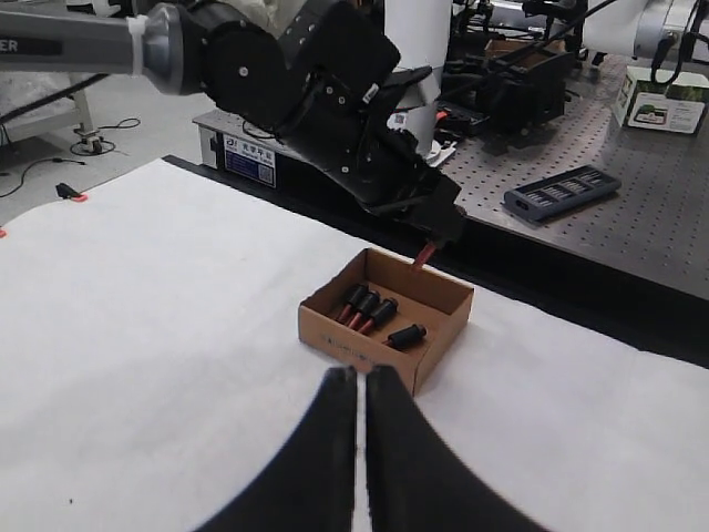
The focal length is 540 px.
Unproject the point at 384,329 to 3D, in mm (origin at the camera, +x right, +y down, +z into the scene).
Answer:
(30, 103, 629)

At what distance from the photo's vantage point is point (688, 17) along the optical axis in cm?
73.9

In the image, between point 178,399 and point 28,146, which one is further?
point 28,146

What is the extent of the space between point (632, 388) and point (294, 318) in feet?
1.234

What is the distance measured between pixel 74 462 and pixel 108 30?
1.207ft

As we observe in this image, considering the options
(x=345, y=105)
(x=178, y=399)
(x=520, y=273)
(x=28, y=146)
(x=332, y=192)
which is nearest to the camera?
(x=345, y=105)

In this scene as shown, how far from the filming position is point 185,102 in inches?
124.77

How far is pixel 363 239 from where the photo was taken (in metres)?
0.802

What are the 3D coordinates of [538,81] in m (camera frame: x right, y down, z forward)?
(0.325, -0.290, 0.983)

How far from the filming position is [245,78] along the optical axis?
0.365 metres

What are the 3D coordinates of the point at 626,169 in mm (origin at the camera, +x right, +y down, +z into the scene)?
(438, -119, 891)

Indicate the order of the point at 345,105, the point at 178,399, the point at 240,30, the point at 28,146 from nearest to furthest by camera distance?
the point at 240,30, the point at 345,105, the point at 178,399, the point at 28,146

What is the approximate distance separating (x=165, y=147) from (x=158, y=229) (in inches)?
80.84

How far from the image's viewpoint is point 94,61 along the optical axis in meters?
0.342

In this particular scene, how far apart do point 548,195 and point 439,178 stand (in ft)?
1.207

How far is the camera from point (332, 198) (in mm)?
880

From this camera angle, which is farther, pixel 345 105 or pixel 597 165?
pixel 597 165

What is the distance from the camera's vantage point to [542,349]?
0.613 meters

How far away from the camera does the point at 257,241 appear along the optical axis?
76.6 cm

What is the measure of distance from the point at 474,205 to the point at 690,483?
41.5 centimetres

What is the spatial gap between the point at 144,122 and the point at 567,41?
2.285m

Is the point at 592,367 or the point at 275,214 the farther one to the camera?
the point at 275,214

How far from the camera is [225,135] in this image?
0.962 metres
